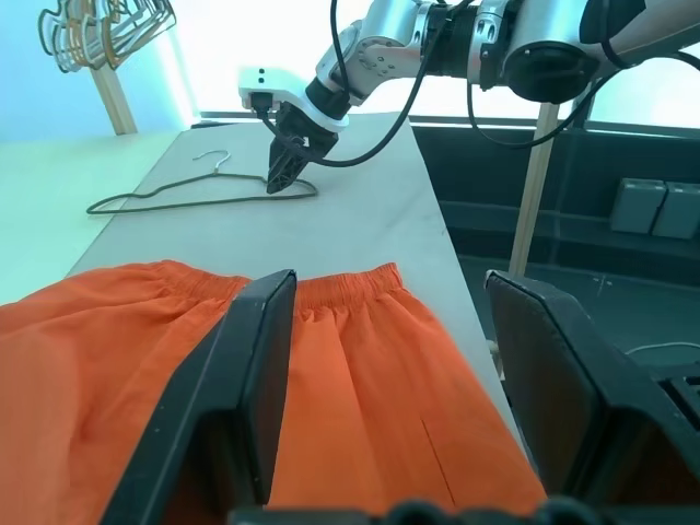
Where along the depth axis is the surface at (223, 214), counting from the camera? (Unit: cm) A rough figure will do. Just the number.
50
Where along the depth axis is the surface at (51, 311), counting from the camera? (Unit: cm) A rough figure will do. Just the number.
32
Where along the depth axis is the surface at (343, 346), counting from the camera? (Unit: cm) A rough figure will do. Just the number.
30
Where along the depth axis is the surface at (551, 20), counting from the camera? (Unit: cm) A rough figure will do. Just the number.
31
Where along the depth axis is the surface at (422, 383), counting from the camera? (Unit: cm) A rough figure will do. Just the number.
26
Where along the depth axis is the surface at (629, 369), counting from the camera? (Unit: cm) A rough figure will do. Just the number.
6
